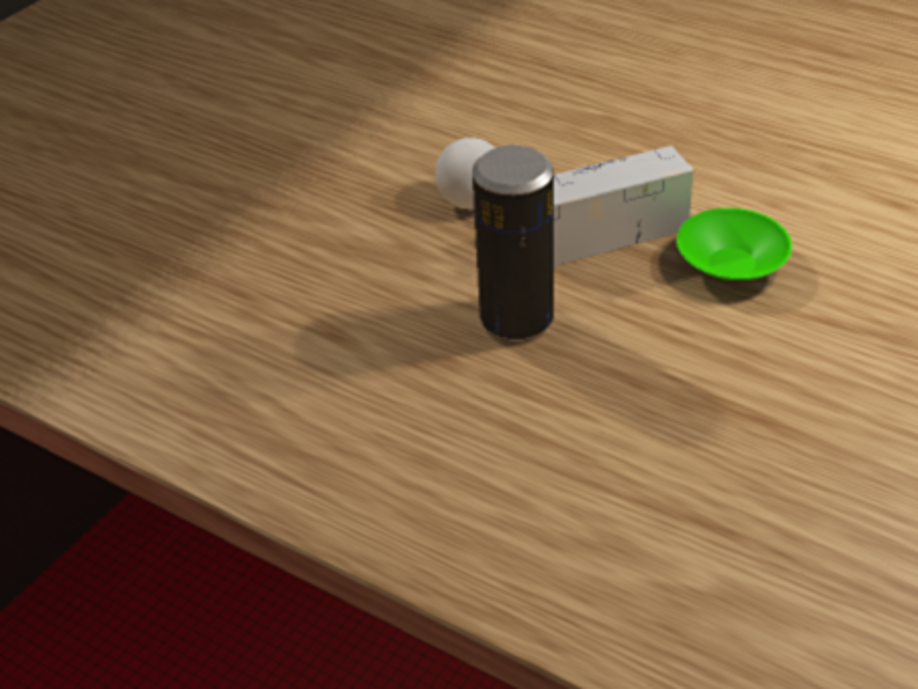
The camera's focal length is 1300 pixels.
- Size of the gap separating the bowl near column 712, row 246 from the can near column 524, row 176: 10 cm
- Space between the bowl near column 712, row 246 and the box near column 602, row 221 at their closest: 1 cm
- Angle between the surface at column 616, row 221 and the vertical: 0°
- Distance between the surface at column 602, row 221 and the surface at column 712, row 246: 9 cm
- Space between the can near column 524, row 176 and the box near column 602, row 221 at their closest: 4 cm
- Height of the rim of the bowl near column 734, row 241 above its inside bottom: 2 cm
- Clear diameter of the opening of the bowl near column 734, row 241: 8 cm
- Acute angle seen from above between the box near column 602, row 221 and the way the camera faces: 73°
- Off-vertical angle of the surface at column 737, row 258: 88°
